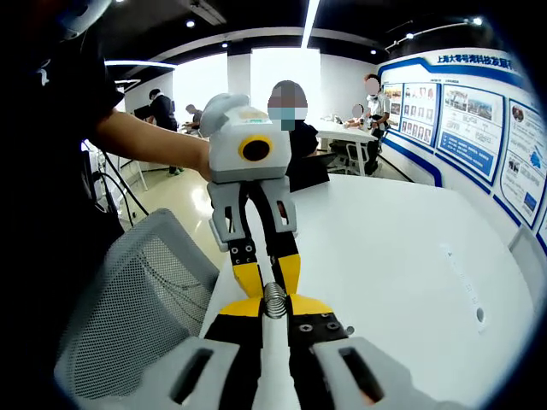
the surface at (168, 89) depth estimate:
3559 mm
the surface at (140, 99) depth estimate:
3625 mm
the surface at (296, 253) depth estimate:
157 mm
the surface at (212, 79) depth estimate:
3494 mm
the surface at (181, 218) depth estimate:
1778 mm
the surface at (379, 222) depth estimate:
450 mm
